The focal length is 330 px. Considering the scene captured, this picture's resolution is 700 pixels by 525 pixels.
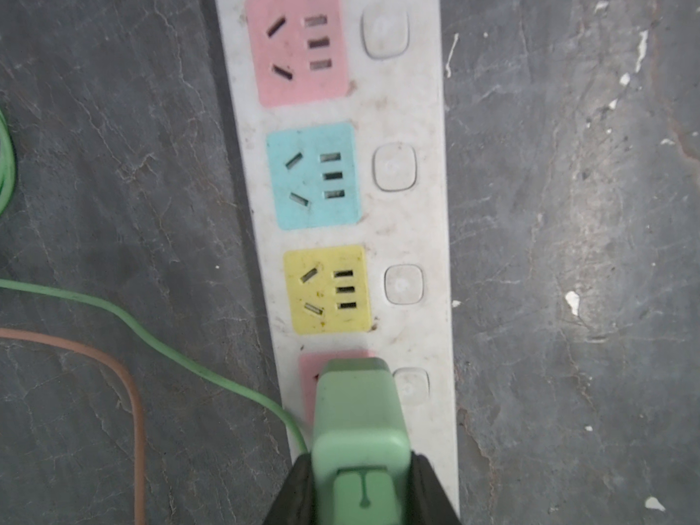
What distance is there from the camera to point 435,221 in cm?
12.5

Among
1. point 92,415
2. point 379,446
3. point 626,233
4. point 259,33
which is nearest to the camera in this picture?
point 379,446

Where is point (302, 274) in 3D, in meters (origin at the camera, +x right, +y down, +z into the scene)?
(-0.019, 0.005, 0.136)

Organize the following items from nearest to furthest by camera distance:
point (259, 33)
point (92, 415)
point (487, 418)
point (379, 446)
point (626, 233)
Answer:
1. point (379, 446)
2. point (259, 33)
3. point (626, 233)
4. point (487, 418)
5. point (92, 415)

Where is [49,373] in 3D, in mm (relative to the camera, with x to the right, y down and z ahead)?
(-180, 63, 203)

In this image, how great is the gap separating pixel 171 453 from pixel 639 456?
26.2cm

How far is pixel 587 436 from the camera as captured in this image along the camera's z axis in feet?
0.529

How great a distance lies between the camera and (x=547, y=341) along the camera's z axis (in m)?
0.156

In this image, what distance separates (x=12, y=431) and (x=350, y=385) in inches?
9.97

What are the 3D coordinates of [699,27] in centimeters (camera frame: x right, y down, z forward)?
(13.5, -8.5, 12.6)

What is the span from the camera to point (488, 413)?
6.57 inches

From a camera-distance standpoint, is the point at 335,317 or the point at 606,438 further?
the point at 606,438

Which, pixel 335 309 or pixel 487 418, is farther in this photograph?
pixel 487 418

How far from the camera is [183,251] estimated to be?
0.175m

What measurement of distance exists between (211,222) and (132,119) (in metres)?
0.058

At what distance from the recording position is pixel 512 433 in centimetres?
16.7

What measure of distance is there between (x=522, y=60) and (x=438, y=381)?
0.423ft

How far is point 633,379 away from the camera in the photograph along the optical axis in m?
0.153

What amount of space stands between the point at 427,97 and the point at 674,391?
6.89 inches

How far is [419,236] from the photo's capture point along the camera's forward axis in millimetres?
127

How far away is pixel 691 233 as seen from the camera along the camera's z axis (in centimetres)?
13.9

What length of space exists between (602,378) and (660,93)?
0.392 ft

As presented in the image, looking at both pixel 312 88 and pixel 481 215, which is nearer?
pixel 312 88
